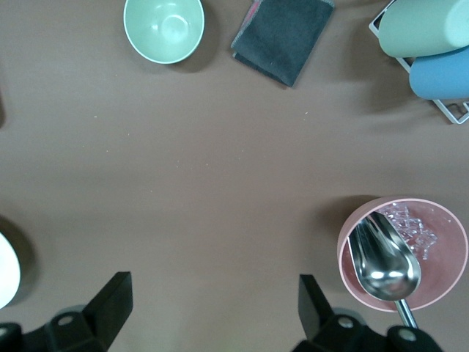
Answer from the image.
(1) If the scoop seen at (388, 271) were moved to the opposite side of the gripper, would it then be to the right of the gripper from the camera's view?
Solution: no
(2) Hand placement for shoving the scoop seen at (388, 271) toward the gripper: left or right side of it, from the camera's view?
Solution: right
